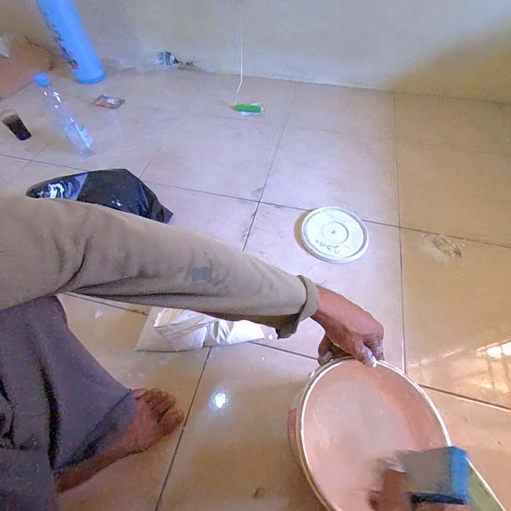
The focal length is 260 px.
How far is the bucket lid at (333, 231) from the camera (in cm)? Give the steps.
Endpoints: (299, 234), (368, 234)
True size ≈ 18.5 cm
Size in the image = 368 − 299 = 69 px
Depth = focal length × true size / size in the image = 260 × 18.5 / 69 = 69.7 cm
